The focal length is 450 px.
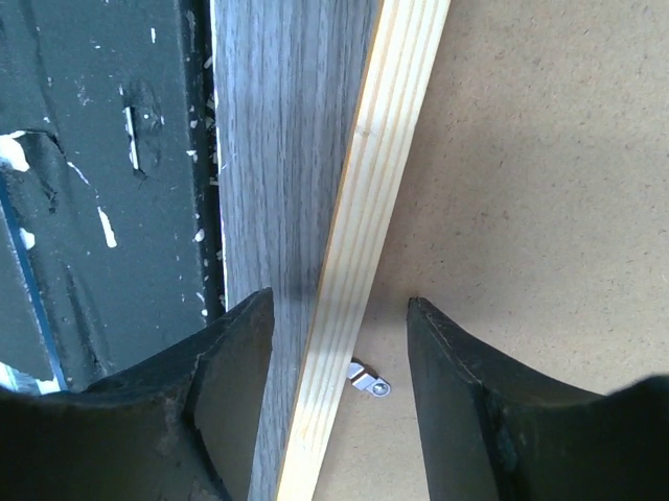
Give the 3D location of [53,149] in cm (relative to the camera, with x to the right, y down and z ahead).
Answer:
(-8.3, -3.0, 13.5)

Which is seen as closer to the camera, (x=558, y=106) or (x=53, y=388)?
(x=558, y=106)

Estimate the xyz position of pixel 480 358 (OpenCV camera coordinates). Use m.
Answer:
(0.029, 0.022, 0.089)

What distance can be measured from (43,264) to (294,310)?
8.6 centimetres

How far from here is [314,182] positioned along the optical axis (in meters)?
0.14

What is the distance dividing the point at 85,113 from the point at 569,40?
136mm

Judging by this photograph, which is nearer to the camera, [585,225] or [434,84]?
[434,84]

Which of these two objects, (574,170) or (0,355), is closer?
(574,170)

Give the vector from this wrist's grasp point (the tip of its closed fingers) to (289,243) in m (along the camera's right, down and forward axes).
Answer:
(-0.016, -0.020, 0.002)

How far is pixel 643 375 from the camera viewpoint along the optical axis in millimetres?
174

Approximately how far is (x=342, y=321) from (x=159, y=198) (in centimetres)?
7.0

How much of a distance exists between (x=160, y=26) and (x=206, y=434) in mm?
103

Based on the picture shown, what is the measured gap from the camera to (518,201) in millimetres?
141

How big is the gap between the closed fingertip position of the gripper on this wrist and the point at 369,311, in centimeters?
1.4

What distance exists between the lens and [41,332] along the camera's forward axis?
6.57 inches

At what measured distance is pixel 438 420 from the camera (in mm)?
92

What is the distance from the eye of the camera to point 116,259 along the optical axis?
0.505 ft

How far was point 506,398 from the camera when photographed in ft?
0.20

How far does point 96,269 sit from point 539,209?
5.86 inches

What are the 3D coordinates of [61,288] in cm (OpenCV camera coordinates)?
(-9.5, 1.3, 15.9)

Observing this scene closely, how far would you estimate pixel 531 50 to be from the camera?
120 millimetres

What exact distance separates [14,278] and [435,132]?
14.7cm

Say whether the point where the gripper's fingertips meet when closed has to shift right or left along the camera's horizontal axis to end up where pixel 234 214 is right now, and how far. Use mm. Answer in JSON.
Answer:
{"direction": "left", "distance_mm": 33}

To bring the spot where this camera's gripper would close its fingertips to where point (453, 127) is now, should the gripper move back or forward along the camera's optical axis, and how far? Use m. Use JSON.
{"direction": "back", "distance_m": 0.019}

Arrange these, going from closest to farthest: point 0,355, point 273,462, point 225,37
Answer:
point 225,37 → point 0,355 → point 273,462

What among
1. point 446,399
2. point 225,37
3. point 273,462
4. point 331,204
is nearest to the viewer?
point 446,399

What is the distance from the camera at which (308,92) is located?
12.8cm
